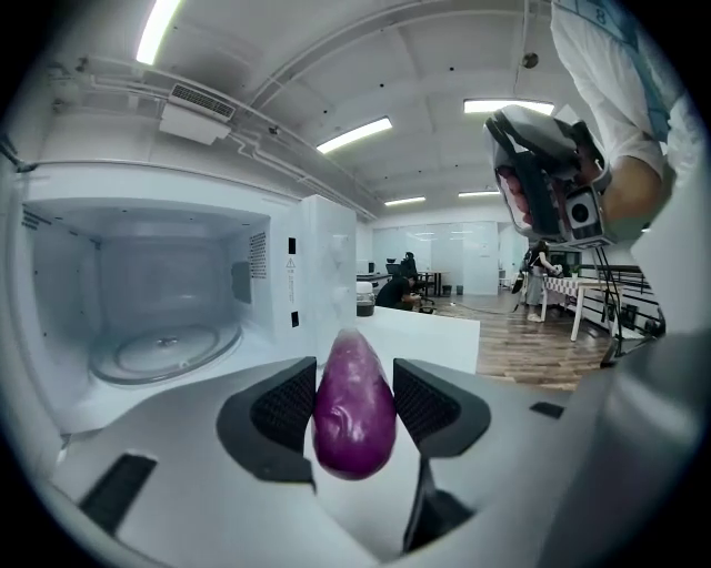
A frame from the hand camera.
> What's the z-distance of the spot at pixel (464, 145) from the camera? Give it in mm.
About 2605 millimeters from the camera.
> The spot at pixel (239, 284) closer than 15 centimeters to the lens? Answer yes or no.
No
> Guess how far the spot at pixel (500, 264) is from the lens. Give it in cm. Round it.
Estimated at 410 centimeters.
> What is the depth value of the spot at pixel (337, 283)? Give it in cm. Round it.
I'd say 25 centimeters.
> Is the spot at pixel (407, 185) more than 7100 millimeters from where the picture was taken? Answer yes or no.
No
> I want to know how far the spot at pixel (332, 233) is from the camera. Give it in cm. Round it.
The depth is 24 centimeters.
